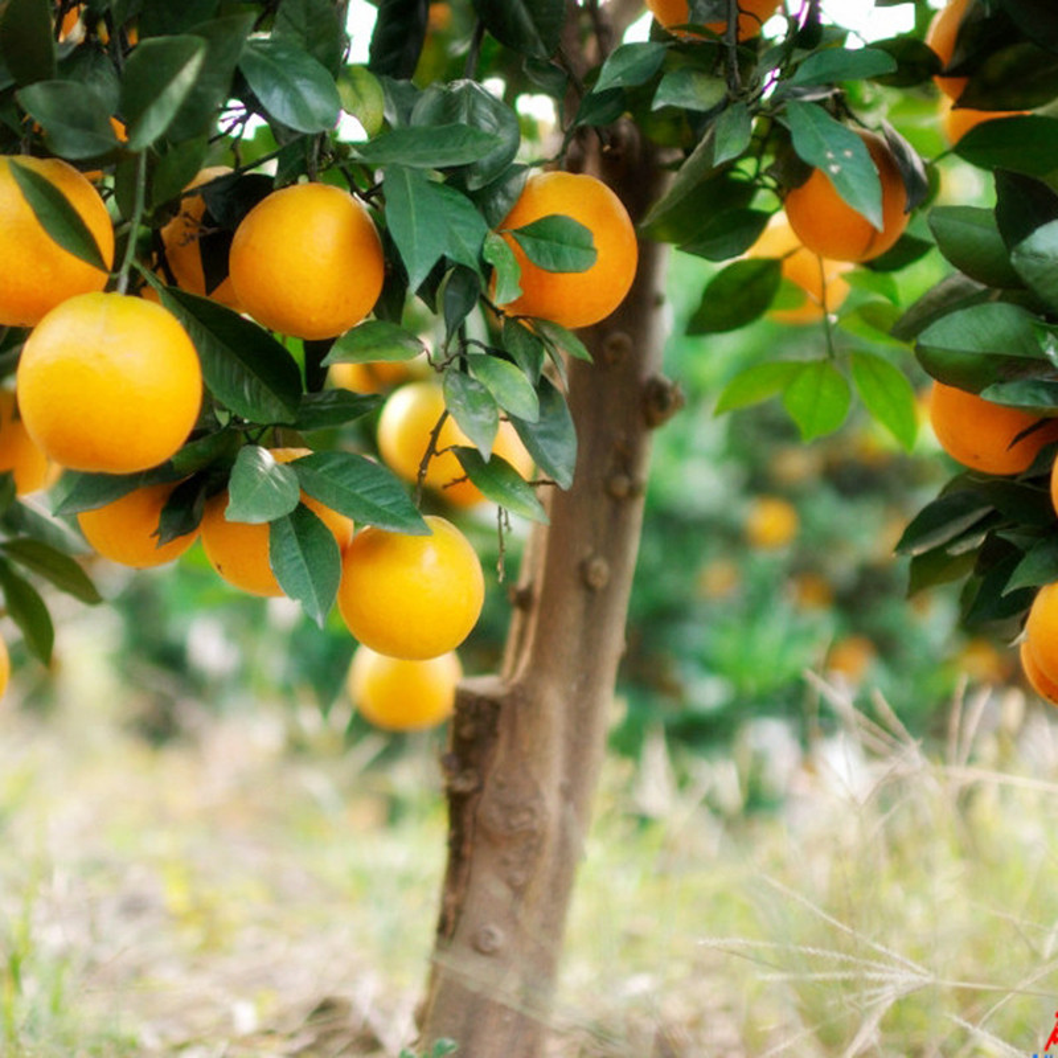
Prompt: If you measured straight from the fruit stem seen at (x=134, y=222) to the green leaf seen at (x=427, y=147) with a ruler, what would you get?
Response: 13.6 cm

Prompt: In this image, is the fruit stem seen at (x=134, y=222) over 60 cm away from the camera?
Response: Yep

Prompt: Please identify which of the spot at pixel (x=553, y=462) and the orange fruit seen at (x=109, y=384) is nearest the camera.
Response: The orange fruit seen at (x=109, y=384)

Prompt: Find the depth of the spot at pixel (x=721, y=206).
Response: 95.7 cm

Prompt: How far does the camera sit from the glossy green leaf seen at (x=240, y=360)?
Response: 78.6 cm

